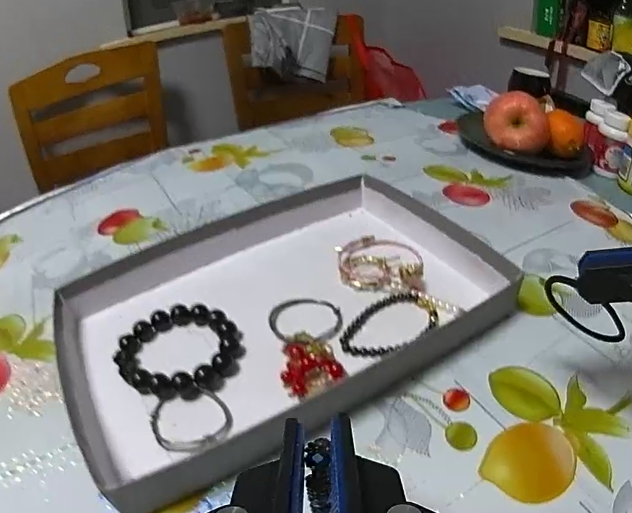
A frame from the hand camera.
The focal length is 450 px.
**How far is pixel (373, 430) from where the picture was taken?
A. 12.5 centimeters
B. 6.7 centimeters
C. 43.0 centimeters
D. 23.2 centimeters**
D.

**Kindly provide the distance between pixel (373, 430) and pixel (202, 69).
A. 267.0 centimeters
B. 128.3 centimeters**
B.

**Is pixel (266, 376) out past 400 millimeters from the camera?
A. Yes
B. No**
B.

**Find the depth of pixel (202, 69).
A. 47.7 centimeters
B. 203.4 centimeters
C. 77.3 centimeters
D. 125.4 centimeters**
D.

